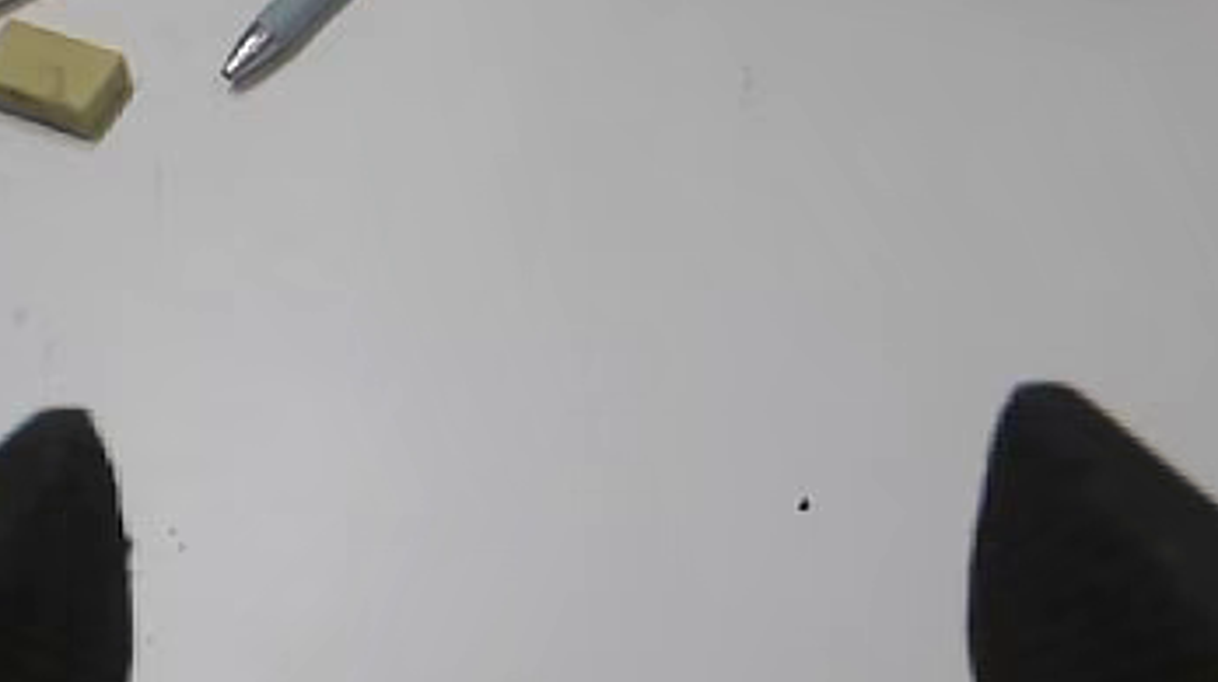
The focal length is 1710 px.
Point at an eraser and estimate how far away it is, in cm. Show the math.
Position in the image: (54, 78)
Edges: (40, 119), (67, 39)
Apparent size = √((67 - 40)² + (119 - 39)²) = 84 px
True size ≈ 2.1 cm
Depth = focal length × true size / apparent size = 1710 × 2.1 / 84 = 42.8 cm
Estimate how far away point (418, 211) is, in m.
0.42
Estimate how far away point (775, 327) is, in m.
0.41
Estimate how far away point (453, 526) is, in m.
0.37
